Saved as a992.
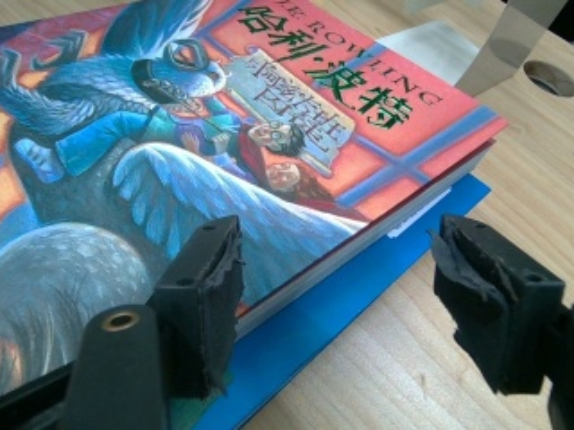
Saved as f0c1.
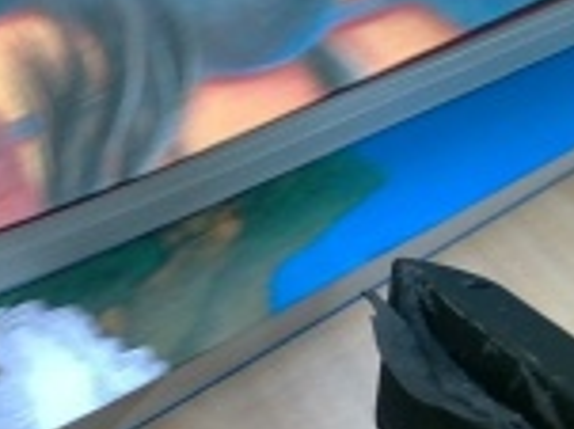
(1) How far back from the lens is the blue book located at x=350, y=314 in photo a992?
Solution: ~13.6 cm.
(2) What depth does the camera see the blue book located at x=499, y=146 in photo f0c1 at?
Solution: ~15.9 cm.
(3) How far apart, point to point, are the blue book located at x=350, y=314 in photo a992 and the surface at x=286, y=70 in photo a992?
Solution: ~11.2 cm.
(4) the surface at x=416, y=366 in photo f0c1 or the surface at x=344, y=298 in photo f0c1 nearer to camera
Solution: The surface at x=416, y=366 in photo f0c1.
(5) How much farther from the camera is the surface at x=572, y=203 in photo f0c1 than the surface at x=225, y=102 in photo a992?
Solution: 4.2 cm.
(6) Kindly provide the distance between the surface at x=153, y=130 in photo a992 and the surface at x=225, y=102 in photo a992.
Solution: ~3.1 cm.
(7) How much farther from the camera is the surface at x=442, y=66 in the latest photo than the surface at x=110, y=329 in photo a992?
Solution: 8.2 cm.
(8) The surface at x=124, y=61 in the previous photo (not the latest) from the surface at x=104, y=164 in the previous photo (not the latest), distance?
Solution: ~5.9 cm.
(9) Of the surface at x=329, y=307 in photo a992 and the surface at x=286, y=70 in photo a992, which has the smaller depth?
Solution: The surface at x=329, y=307 in photo a992.
